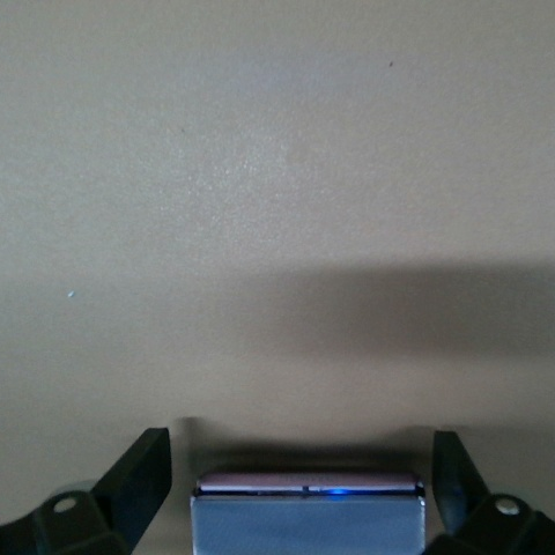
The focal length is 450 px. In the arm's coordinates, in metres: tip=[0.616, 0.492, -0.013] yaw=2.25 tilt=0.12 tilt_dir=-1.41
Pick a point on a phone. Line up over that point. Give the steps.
Phone: at (305, 509)
Going straight down, the gripper lands at: (306, 442)
Offset right in the image: about 0.005 m
Offset up in the image: about -0.010 m
Image right, in the arm's axes = (cos(yaw), sin(yaw)) = (cos(2.25), sin(2.25)) = (-0.628, 0.778)
Image up, in the arm's axes = (-sin(yaw), cos(yaw)) = (-0.778, -0.628)
Move = offset right * image right + offset up * image up = 0.005 * (-0.628, 0.778) + (-0.010) * (-0.778, -0.628) = (0.005, 0.010) m
New position = tip + move = (0.616, 0.492) + (0.005, 0.010) = (0.621, 0.502) m
Distance to move = sqrt(0.005^2 + 0.010^2) = 0.011 m
Lined up to begin with (within 0.02 m)? 0.011 < 0.02, so yes
